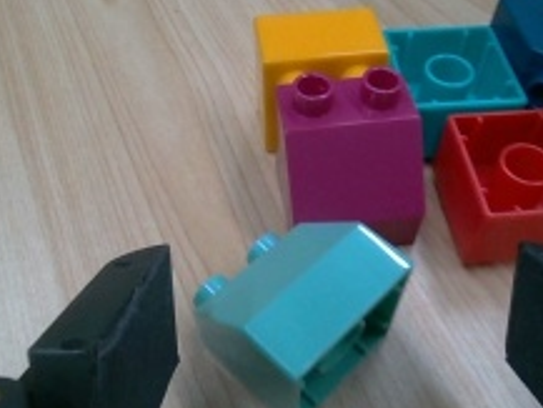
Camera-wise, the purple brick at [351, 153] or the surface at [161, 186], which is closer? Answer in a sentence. Between the purple brick at [351, 153] and the surface at [161, 186], the one closer to the camera is the purple brick at [351, 153].
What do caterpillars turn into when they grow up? Caterpillars turn into butterflies or moths.
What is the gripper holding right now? Nothing
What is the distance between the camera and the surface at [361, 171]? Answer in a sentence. As far as I can tell, the surface at [361, 171] is 0.125 m from the camera.
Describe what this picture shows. Several colorful plastic toy bricks lie on a wood-grain surface, with dark gripper fingers at the lower left and right edges.
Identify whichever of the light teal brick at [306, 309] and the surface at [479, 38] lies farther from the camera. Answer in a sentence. For the light teal brick at [306, 309] versus the surface at [479, 38], the deeper object is the surface at [479, 38].
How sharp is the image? Slightly soft and low resolution
